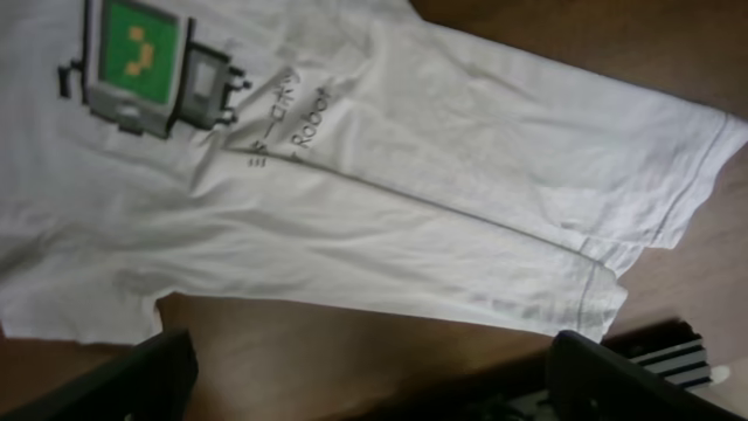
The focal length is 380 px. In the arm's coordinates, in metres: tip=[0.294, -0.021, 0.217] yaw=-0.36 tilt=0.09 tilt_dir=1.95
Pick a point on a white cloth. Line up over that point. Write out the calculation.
White cloth: pixel (489, 183)
Going straight down, the gripper lands at: (388, 152)
Error right in the image ≈ 0.083 m
Error up in the image ≈ -0.023 m
Image right, in the arm's axes = (cos(yaw), sin(yaw)) = (cos(-0.36), sin(-0.36)) = (0.936, -0.352)
Image up, in the arm's axes = (-sin(yaw), cos(yaw)) = (0.352, 0.936)
Move = error right * image right + error up * image up = 0.083 * (0.936, -0.352) + (-0.023) * (0.352, 0.936) = (0.070, -0.051) m
Goal = tip + move = (0.294, -0.021) + (0.070, -0.051) = (0.364, -0.072) m
Length of the move = sqrt(0.070^2 + (-0.051)^2) = 0.087 m
Already lined up (within 0.02 m)? 0.087 >= 0.02, so no
